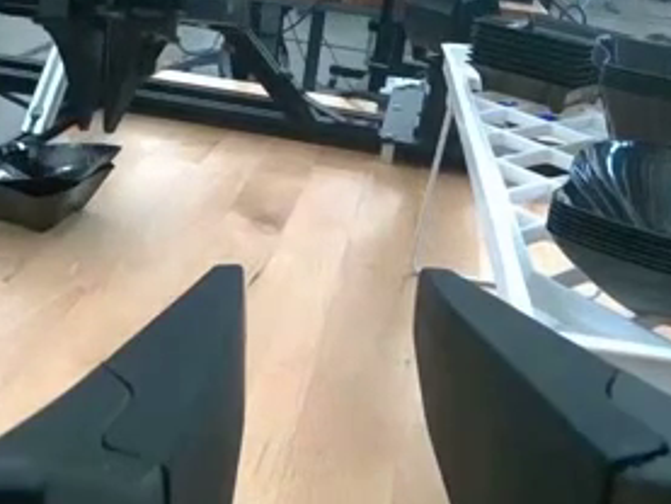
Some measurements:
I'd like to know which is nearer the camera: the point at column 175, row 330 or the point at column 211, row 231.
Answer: The point at column 175, row 330.
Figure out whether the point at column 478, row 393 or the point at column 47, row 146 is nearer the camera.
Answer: The point at column 478, row 393.
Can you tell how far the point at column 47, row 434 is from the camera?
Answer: 6.1 cm.
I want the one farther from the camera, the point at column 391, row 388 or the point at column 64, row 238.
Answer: The point at column 64, row 238.
